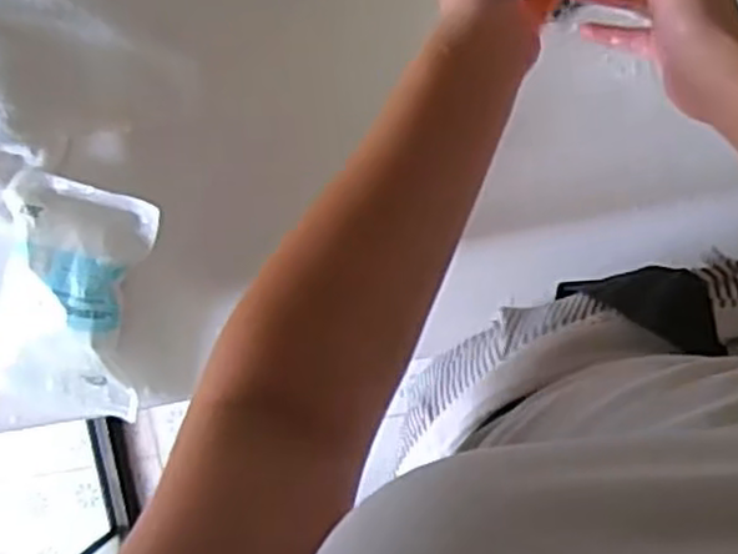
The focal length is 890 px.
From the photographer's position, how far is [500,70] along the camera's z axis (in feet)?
1.44

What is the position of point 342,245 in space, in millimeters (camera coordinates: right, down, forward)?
(-11, -14, 372)

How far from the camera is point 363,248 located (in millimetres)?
377

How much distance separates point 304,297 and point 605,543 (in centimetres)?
19.0

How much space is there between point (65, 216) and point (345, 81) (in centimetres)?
25.0

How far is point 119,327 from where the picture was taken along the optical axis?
0.59 metres

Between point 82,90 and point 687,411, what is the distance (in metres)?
0.43

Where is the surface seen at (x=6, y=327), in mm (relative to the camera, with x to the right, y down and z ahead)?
(-240, 33, 610)

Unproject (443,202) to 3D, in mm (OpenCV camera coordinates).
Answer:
(35, -35, 414)

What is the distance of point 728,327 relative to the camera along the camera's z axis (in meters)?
0.38

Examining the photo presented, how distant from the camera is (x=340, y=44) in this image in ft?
2.30

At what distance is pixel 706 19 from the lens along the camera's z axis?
1.390 feet

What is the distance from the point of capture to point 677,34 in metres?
0.44

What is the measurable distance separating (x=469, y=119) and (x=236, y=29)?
0.911ft

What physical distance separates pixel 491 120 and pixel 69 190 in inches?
11.27

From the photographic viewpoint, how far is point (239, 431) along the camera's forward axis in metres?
0.32

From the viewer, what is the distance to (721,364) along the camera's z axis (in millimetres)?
336
